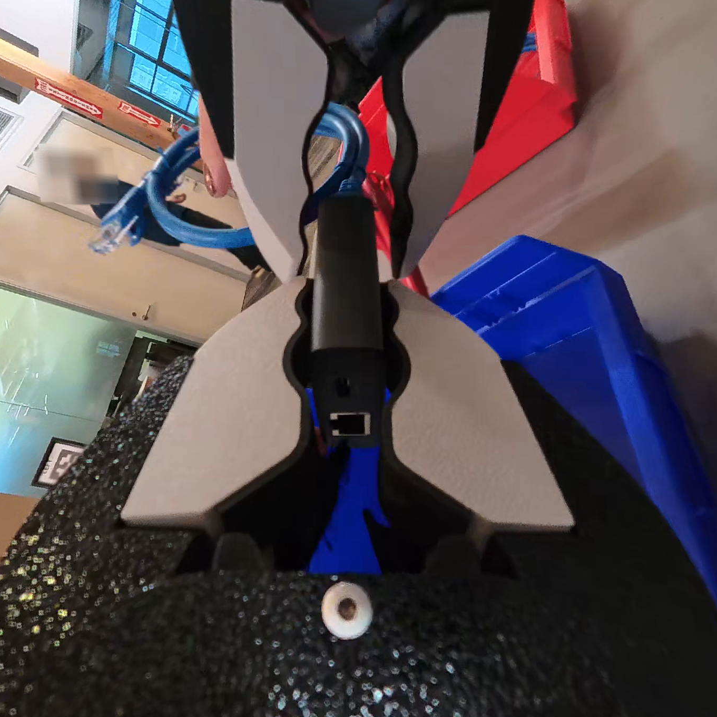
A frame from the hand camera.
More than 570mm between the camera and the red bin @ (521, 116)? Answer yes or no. No
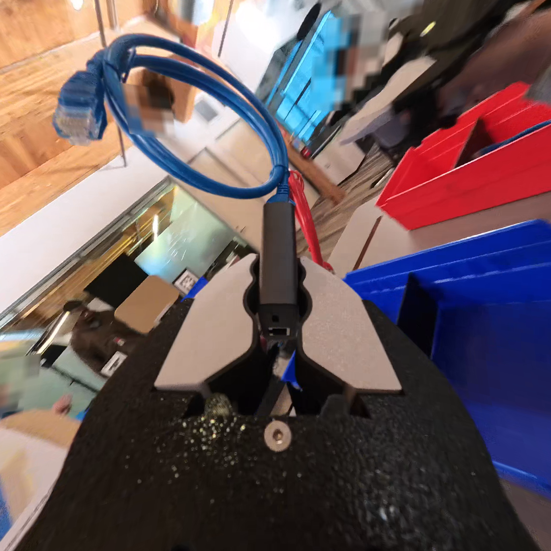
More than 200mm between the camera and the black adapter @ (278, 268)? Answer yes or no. No
